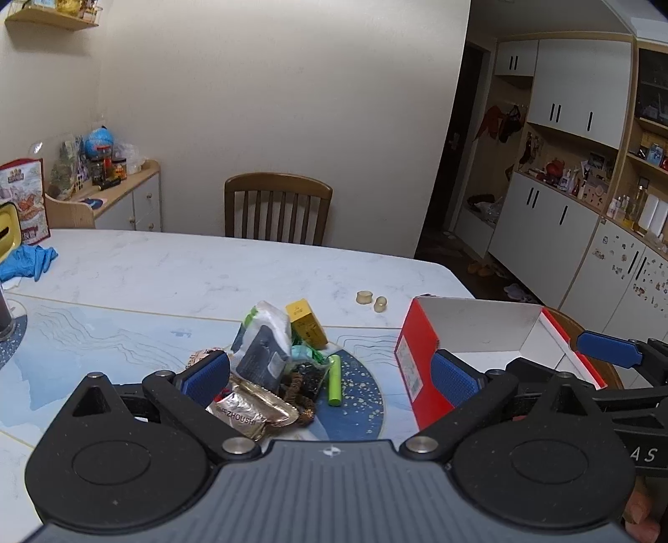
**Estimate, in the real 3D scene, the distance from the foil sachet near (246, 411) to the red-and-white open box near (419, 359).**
I get 231 mm.

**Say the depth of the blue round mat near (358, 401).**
Estimated at 397 mm.

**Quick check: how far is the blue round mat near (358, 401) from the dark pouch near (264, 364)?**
It comes to 141 mm.

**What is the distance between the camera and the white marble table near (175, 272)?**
581 mm.

